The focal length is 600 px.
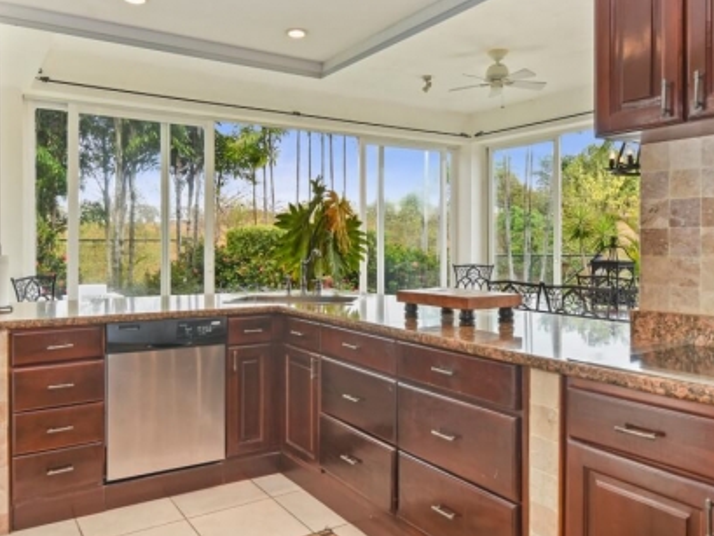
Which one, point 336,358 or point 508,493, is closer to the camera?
point 508,493

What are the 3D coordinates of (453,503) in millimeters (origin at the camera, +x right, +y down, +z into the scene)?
(330, 820, 2165)

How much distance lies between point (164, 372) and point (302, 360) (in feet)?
2.27

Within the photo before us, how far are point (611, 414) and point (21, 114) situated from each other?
4954 mm

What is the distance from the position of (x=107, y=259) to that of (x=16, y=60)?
176 cm

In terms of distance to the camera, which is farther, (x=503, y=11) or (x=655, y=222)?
(x=503, y=11)

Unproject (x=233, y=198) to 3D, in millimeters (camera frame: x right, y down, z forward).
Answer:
(-1240, -696, 5926)

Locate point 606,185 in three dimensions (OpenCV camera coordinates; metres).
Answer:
(2.61, -0.87, 6.50)

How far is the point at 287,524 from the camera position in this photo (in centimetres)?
278

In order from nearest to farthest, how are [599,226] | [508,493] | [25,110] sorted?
[508,493], [25,110], [599,226]

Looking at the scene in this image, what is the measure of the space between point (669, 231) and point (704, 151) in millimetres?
292

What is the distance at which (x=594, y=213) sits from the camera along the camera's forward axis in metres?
6.57

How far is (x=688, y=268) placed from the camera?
84.7 inches

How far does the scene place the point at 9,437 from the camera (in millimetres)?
2607

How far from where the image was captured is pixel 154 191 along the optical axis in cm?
532

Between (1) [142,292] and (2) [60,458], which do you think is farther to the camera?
(1) [142,292]

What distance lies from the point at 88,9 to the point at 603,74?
10.2ft

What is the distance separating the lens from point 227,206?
19.3ft

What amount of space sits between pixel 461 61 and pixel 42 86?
338 cm

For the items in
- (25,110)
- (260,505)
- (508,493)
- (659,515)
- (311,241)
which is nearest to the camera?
(659,515)

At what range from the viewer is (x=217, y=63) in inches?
181

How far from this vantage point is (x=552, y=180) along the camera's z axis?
683 centimetres

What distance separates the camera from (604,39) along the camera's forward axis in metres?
1.98
